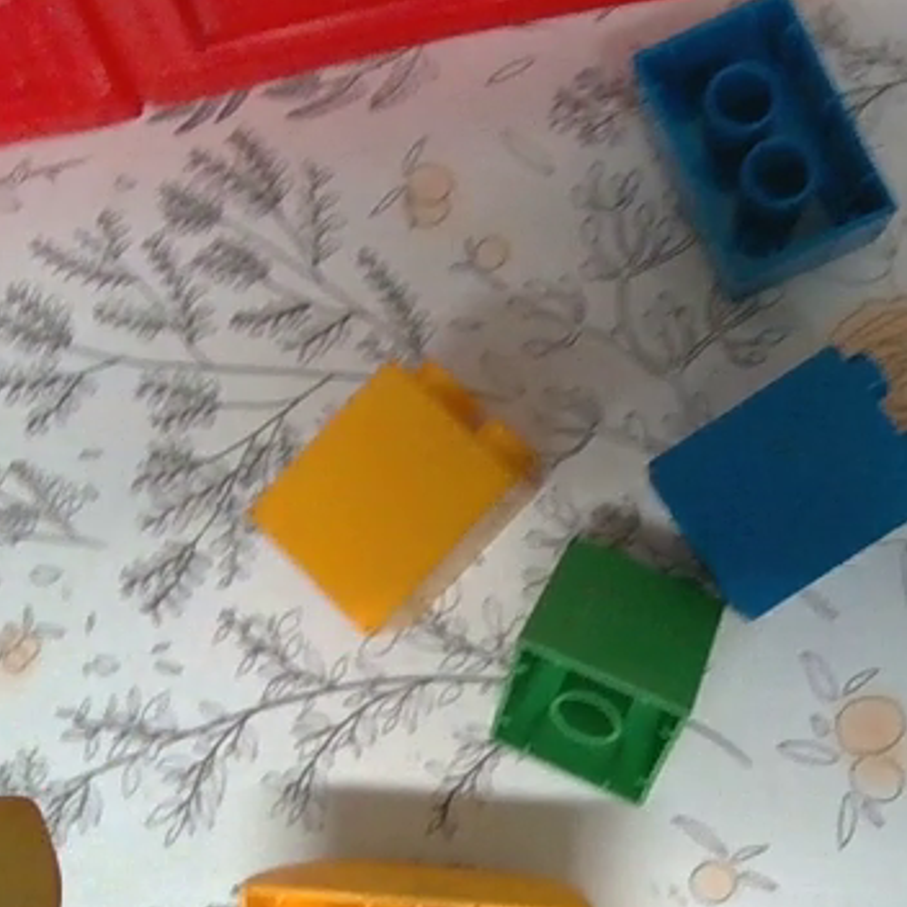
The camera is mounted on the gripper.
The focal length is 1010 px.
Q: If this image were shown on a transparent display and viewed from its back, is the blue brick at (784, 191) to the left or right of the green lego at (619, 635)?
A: Left.
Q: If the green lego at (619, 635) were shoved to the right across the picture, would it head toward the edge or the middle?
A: The edge.
